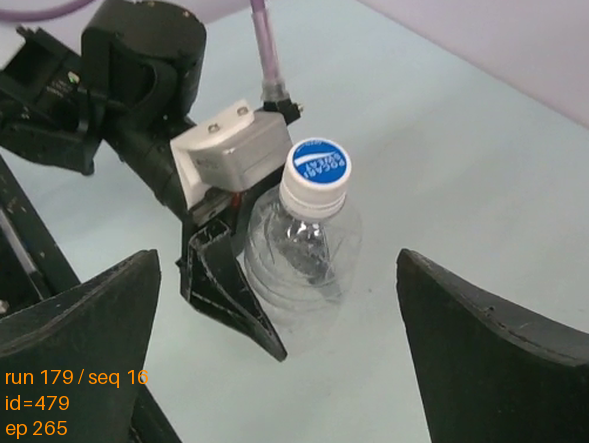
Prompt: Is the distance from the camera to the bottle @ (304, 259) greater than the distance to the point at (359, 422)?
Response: No.

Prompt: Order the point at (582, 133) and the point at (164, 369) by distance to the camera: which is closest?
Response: Pretty sure it's the point at (164, 369).

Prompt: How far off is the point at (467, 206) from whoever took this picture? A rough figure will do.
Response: It's roughly 600 mm from the lens.

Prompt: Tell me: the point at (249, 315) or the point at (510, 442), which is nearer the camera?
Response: The point at (510, 442) is in front.

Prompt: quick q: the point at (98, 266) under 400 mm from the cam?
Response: No.

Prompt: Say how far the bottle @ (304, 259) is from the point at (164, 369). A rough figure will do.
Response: Straight line: 305 mm.

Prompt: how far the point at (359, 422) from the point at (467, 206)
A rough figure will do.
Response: I get 311 mm.

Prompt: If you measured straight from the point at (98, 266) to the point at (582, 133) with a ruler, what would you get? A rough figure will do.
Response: Around 711 mm, point to point.

